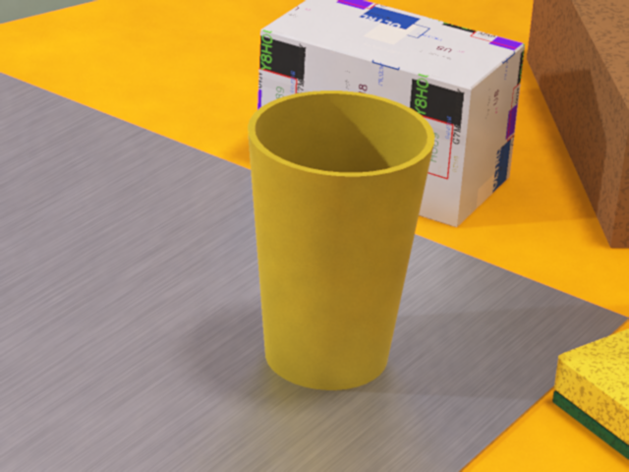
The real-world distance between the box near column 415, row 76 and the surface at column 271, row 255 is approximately 17 cm.
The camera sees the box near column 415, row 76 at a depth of 92 cm.
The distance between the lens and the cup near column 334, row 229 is 76 cm.
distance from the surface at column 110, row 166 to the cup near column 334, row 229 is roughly 24 cm
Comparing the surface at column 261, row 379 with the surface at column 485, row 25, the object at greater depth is the surface at column 485, row 25.
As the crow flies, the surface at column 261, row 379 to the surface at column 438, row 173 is 17 cm.
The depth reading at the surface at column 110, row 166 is 98 cm.
